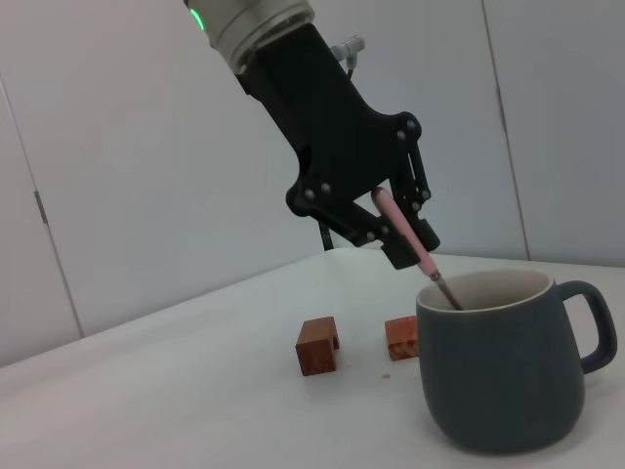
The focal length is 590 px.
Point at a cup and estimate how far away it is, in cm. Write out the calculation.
Location: (504, 370)
Edge pixels: (513, 270), (524, 449)
Apparent span = sqrt((524 - 513)**2 + (449 - 270)**2) = 179 px
Real span ~ 10.7 cm
Depth = focal length * real span / apparent span = 590 * 10.7 / 179 = 35.3 cm
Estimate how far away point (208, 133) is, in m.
0.90
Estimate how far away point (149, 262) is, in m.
0.87
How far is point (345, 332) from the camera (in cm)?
59.6
